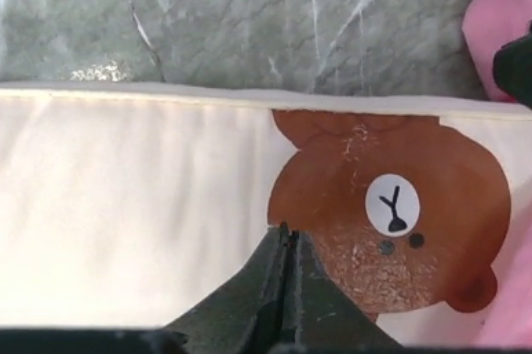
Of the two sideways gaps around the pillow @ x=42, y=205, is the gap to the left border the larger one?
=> no
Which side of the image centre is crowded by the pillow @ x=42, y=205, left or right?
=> left
